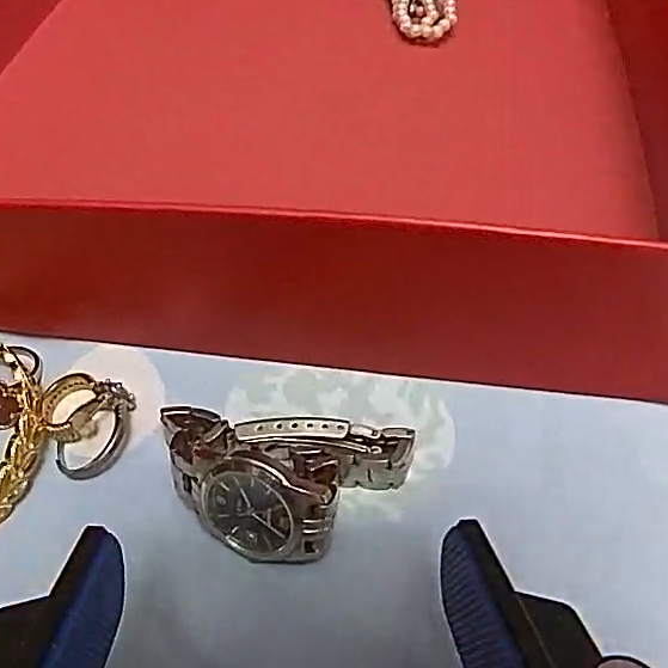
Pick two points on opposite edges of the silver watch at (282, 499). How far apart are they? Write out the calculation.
Actual size: about 3.0 cm
Edges: (277, 564), (289, 416)
Apparent size = sqrt((289 - 277)^2 + (564 - 416)^2) = 148 px
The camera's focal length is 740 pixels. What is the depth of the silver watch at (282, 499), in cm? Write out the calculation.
Distance = focal length * actual size / apparent size = 740 * 3.0 / 148 = 15.0 cm
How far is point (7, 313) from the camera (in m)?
0.18
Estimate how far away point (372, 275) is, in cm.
13.6
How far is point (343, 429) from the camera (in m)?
0.15
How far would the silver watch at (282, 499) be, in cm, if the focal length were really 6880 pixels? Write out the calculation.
Distance = focal length * actual size / apparent size = 6880 * 3.0 / 148 = 139.5 cm
